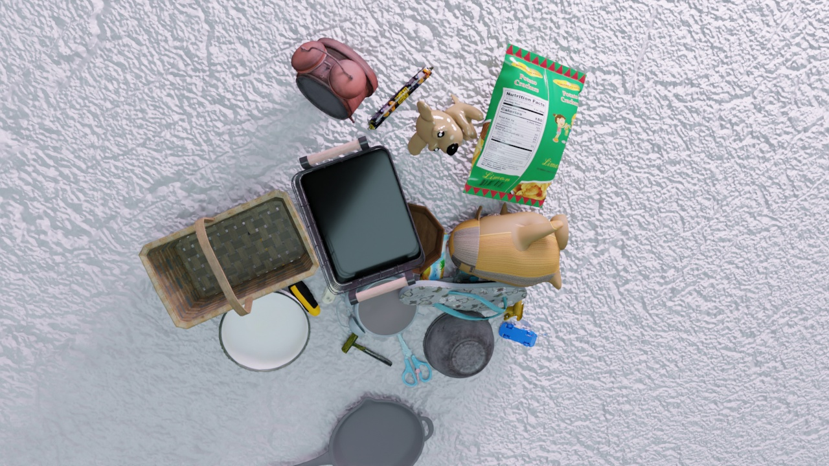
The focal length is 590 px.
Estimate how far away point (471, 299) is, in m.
1.071
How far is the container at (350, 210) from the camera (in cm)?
97.2
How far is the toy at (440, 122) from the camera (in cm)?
101.0
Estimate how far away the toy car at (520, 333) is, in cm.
120.8
